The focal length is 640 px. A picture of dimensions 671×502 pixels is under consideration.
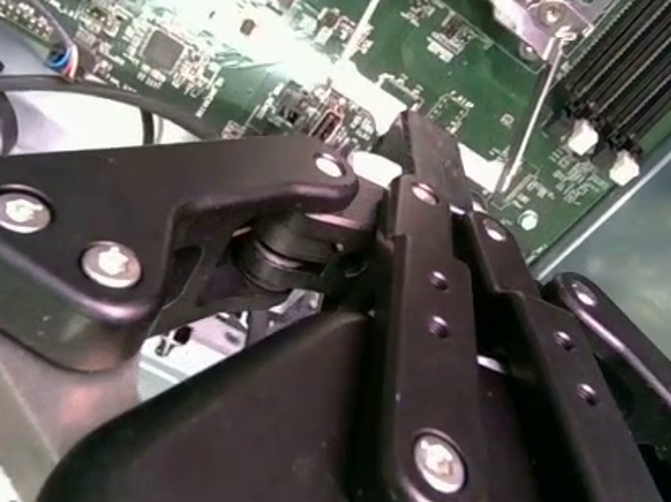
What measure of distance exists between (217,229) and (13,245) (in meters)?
0.03

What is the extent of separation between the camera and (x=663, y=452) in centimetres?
10.4

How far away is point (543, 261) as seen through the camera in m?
0.26

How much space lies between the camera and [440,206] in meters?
0.12

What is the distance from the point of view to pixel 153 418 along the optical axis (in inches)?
2.62

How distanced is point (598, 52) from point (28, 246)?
7.63 inches

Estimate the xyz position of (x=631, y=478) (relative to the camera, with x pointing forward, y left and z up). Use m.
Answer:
(0.077, -0.035, -0.027)

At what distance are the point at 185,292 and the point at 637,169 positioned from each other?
176 mm

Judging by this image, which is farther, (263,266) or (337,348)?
(263,266)

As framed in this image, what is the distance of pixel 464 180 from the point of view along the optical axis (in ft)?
0.50

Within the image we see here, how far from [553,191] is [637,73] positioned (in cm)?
5.4

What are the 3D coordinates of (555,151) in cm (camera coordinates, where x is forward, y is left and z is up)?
(23.2, -8.2, 3.7)

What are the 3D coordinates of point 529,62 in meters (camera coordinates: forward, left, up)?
(0.213, -0.067, 0.065)

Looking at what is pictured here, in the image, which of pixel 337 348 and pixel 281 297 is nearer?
pixel 337 348

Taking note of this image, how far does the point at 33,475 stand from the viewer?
6.9cm

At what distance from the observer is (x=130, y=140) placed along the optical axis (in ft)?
0.82

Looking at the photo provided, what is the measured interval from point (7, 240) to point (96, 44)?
16.9 cm

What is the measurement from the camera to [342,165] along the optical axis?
0.393 feet

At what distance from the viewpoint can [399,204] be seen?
0.12m

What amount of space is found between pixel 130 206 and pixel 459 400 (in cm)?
4.8

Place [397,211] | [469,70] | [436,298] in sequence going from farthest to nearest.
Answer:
[469,70], [397,211], [436,298]

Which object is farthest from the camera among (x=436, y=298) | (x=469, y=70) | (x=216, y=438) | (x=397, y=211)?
(x=469, y=70)

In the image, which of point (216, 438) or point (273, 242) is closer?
point (216, 438)
